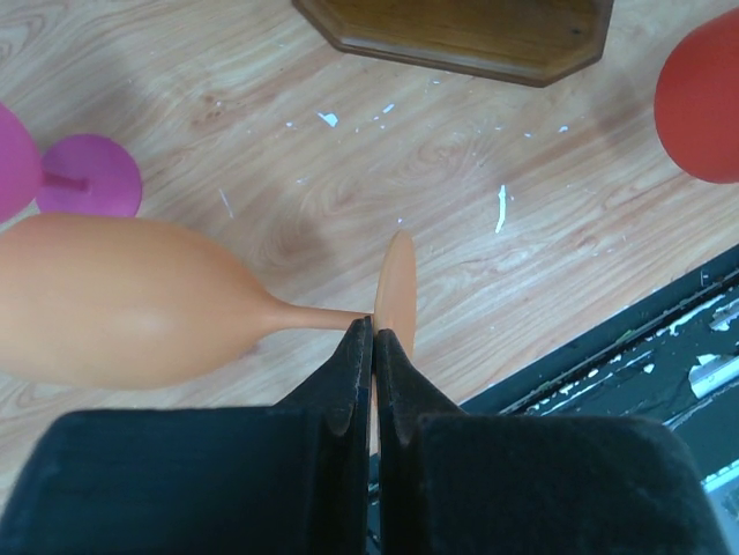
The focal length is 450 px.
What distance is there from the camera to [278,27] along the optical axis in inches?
12.21

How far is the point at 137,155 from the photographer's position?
1.033 feet

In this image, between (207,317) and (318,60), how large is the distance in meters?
0.221

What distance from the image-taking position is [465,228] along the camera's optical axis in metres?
0.323

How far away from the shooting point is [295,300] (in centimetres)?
32.5

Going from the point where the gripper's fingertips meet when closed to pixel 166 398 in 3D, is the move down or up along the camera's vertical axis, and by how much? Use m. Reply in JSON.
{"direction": "down", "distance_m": 0.067}

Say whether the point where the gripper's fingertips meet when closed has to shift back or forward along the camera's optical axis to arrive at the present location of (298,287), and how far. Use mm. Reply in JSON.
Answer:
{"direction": "forward", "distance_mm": 175}

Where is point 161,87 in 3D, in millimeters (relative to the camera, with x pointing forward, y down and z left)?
(312, -135, 150)

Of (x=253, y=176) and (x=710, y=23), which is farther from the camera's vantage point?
(x=253, y=176)

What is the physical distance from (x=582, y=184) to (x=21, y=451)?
1.491ft

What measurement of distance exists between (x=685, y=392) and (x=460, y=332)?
0.177m

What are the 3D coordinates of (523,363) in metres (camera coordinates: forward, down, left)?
(0.331, 0.060, -0.108)

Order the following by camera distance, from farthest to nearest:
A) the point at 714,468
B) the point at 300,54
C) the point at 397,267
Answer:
the point at 714,468 > the point at 300,54 > the point at 397,267

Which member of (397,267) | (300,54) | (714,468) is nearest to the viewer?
(397,267)

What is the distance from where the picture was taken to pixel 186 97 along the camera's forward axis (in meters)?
0.313

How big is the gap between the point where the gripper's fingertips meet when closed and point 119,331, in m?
0.091

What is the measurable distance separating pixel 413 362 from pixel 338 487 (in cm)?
27.9

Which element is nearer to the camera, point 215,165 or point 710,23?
point 710,23

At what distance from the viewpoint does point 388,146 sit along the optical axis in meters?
0.318

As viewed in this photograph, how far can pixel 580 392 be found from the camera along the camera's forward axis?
1.094 ft

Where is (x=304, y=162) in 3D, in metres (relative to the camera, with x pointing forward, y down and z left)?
(0.318, -0.084, 0.051)

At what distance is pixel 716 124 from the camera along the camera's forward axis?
0.646 feet

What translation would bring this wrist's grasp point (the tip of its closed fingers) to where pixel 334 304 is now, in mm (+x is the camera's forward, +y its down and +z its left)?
(176, -2, 30)

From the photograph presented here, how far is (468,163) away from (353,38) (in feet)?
0.374

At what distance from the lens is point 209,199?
1.044 ft

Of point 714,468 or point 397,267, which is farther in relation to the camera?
point 714,468

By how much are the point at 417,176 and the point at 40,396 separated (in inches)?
12.48
